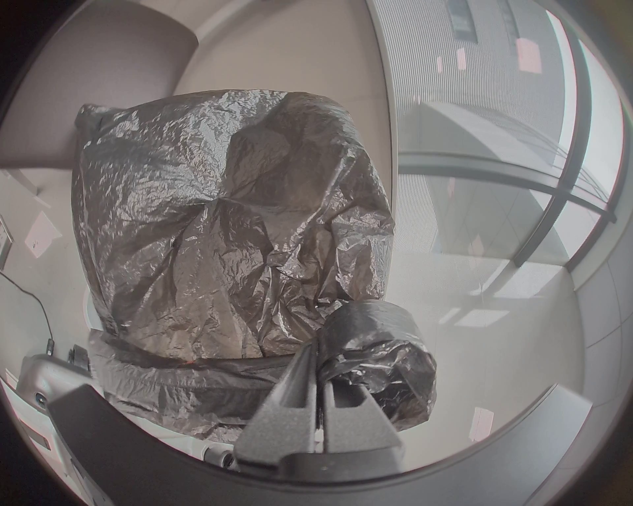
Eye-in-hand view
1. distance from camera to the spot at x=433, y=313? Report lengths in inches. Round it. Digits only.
40
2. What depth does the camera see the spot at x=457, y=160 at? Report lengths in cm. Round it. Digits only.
65
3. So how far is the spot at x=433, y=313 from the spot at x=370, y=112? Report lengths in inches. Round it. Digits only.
49
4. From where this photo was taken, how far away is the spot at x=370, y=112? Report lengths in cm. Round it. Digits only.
32
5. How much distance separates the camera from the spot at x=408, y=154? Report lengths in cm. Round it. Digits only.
78
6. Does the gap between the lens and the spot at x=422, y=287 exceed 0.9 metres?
yep
